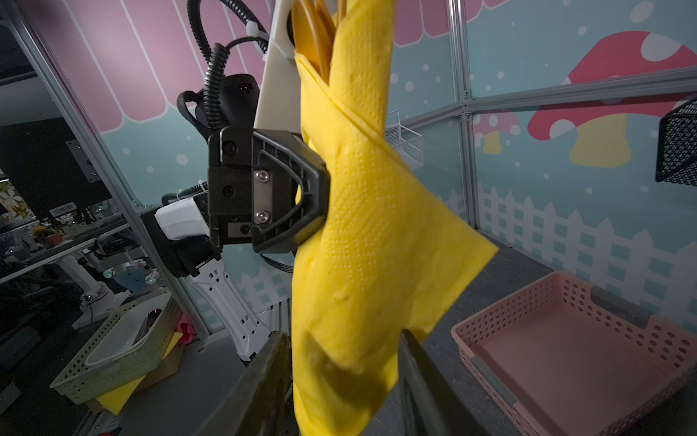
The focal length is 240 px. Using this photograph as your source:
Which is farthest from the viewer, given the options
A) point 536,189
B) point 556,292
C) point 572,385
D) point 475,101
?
point 475,101

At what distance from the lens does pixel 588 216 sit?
22.32 inches

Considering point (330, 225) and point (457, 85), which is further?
point (457, 85)

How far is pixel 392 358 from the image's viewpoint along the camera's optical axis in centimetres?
9.6

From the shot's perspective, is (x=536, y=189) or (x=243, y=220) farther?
(x=536, y=189)

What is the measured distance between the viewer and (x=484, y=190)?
856mm

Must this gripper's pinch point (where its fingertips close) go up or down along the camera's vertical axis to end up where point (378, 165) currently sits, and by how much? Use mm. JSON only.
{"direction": "up", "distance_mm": 63}

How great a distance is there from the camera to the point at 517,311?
20.77 inches

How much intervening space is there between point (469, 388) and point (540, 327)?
20.6cm

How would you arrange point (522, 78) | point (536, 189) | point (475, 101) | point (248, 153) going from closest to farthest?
1. point (248, 153)
2. point (522, 78)
3. point (536, 189)
4. point (475, 101)

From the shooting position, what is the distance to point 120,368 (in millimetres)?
608

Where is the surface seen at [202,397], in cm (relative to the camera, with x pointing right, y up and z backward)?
(-34.7, -43.8, -60.3)

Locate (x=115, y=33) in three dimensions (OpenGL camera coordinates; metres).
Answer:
(-0.527, 0.380, -0.564)

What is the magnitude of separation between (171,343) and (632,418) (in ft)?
3.17

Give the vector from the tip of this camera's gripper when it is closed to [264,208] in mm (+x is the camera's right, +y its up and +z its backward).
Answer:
(-42, 51, -40)

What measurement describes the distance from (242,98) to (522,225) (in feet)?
2.79

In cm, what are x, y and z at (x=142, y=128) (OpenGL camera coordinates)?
(-51.2, 19.2, -62.5)

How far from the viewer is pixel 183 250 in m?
0.43

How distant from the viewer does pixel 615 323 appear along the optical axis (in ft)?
1.50

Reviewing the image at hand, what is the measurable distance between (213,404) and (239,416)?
70.4 centimetres

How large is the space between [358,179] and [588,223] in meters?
0.76

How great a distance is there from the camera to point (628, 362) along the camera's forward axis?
1.403 feet

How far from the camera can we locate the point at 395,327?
0.09 m

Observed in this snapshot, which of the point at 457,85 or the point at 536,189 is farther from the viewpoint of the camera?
the point at 457,85

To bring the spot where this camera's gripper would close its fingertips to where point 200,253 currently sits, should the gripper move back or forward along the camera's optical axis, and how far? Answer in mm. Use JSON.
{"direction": "forward", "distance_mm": 354}

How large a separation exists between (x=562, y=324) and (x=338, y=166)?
2.228 feet

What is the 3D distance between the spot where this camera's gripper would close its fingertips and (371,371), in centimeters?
1.6
